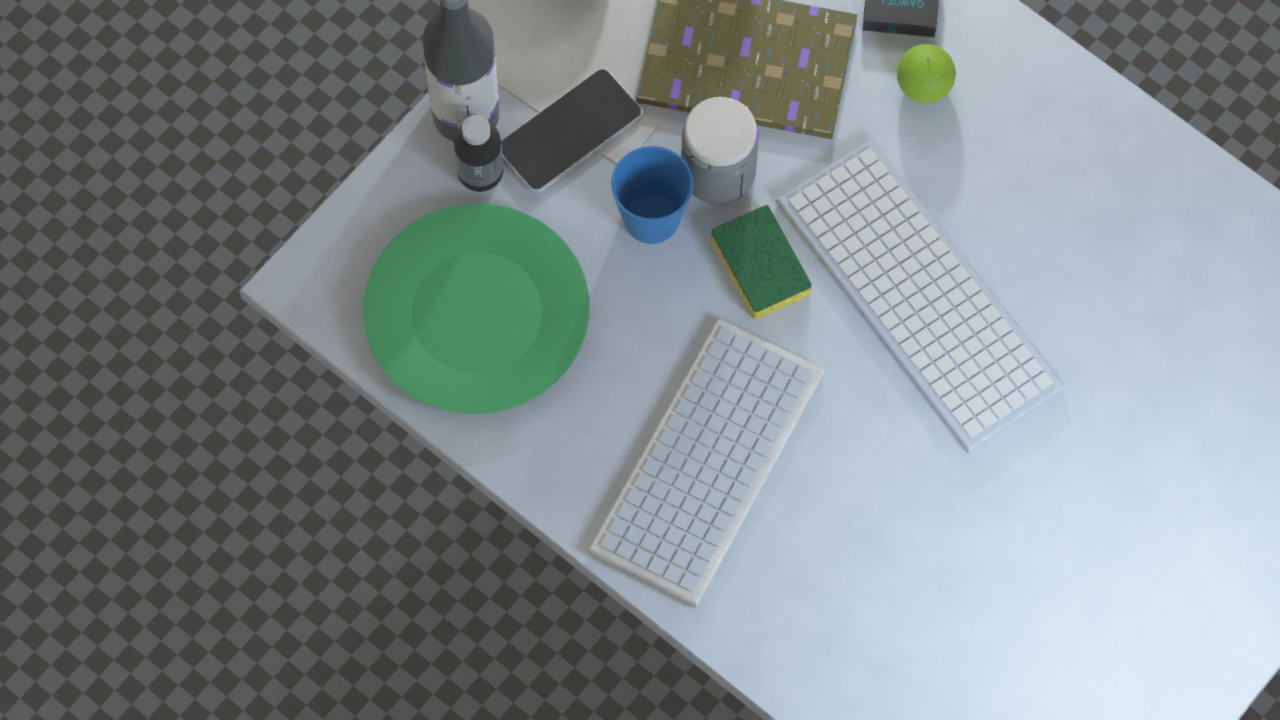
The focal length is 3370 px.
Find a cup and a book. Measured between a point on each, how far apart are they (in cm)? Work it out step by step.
Cup: pixel (652, 192), depth ≈ 374.2 cm
Book: pixel (751, 60), depth ≈ 379.2 cm
Difference across the image ≈ 18.8 cm
Depth difference = 379.2 - 374.2 = 5.0 cm
Distance = √(difference across the image² + depth difference²) = √(18.8² + 5.0²) = 19.5 cm
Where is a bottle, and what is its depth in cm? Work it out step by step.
Position in the image: (460, 67)
Edges: (426, 72), (495, 66)
Span in pixels = √((495 - 426)² + (72 - 66)²) = 69 px
Real span ≈ 7.4 cm
Depth = focal length × real span / span in pixels = 3370 × 7.4 / 69 = 361.4 cm
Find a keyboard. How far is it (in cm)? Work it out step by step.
Position in the image: (920, 295)
Edges: (824, 168), (1017, 420)
Span in pixels = √((1017 - 824)² + (420 - 168)²) = 317 px
Real span ≈ 35.8 cm
Depth = focal length × real span / span in pixels = 3370 × 35.8 / 317 = 380.6 cm
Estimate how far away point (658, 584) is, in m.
3.572
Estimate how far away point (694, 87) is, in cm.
378.0
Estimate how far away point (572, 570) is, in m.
4.298
